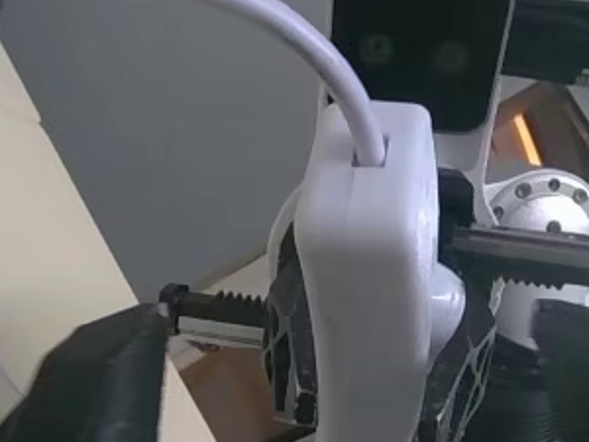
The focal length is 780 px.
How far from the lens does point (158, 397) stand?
3.66 inches

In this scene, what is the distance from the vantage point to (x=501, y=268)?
0.570 feet

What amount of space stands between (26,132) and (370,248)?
0.572 metres

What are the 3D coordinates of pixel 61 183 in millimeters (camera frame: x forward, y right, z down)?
(627, -188, -30)

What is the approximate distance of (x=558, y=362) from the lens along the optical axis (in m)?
0.095

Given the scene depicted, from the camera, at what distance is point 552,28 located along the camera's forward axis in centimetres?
19.1

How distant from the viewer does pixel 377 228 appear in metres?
0.097

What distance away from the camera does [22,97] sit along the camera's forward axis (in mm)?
659

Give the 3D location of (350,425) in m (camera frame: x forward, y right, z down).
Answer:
(0.124, 0.009, 0.033)

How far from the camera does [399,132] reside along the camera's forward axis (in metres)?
0.108

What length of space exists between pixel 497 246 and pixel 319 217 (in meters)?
0.087

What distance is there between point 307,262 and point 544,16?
12.2cm

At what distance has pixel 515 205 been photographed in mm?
281

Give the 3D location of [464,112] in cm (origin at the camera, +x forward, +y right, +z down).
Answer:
(19.8, 4.3, -2.7)

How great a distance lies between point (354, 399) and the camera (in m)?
0.119
